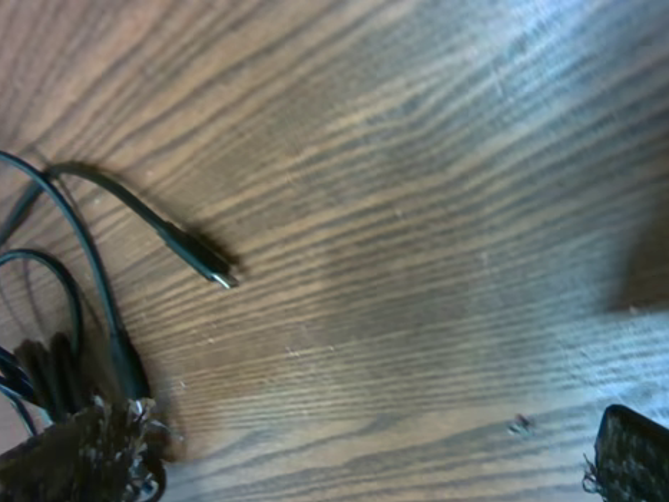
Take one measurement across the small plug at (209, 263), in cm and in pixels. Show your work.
Real size ≈ 3.6 cm
Opposite edges: (163, 225), (236, 286)
Size in pixels = √((236 - 163)² + (286 - 225)²) = 95 px
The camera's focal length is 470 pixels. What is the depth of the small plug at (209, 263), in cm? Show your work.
Distance = focal length × real size / size in pixels = 470 × 3.6 / 95 = 17.8 cm
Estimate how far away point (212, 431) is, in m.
0.226
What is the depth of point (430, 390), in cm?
15.1
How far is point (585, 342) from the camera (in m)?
0.121
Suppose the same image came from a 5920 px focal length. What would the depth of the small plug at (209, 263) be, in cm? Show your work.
Distance = focal length × real size / size in pixels = 5920 × 3.6 / 95 = 224.3 cm
